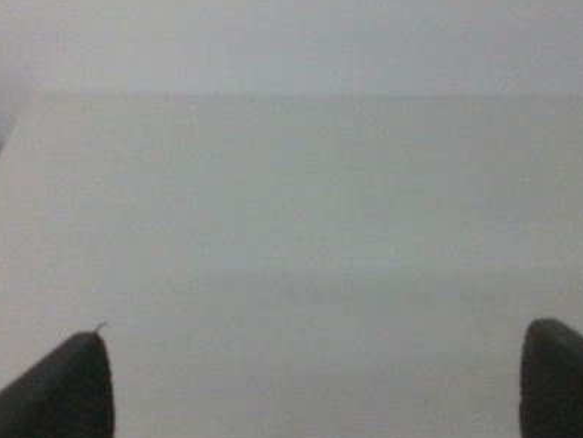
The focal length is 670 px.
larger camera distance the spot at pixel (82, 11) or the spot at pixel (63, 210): spot at pixel (82, 11)
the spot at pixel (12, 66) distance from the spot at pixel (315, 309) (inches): 15.3
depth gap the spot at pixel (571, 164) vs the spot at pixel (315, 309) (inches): 5.1
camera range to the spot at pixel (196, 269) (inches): 17.7
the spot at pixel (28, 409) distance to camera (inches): 3.5
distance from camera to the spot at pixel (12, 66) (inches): 24.4
